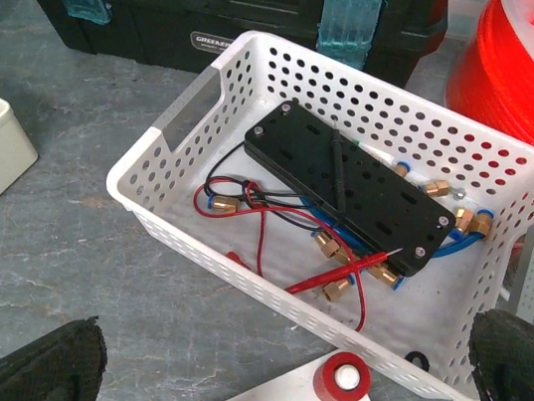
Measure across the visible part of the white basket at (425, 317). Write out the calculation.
Real size ≈ 29.1 cm
Edge pixels: (150, 127), (500, 281)
Size in pixels = √((500 − 150)² + (281 − 127)²) = 382 px
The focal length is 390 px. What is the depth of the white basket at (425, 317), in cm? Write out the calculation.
Distance = focal length × real size ÷ size in pixels = 390 × 29.1 ÷ 382 = 29.7 cm
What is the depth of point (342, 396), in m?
0.231
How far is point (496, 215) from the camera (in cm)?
35.3
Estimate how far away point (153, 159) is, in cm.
30.4
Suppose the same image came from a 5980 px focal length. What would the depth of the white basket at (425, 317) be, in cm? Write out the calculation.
Distance = focal length × real size ÷ size in pixels = 5980 × 29.1 ÷ 382 = 455.5 cm
